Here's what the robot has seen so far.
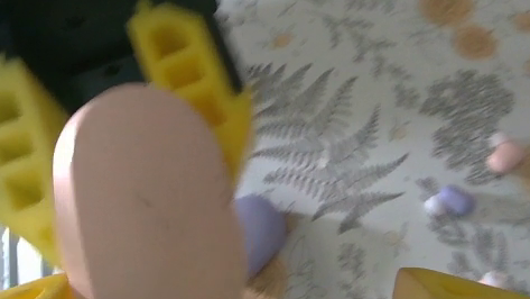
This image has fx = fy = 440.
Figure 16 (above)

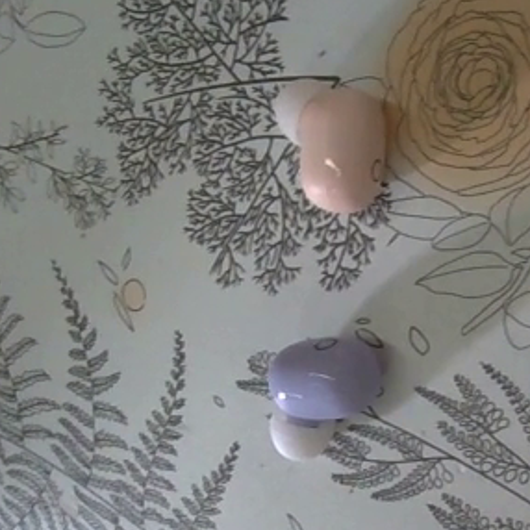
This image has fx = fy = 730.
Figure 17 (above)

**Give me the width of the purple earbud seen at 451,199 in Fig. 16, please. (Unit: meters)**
0.019

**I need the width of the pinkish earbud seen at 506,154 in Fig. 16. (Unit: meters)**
0.016

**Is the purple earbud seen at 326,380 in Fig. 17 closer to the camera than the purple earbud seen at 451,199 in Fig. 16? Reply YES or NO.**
YES

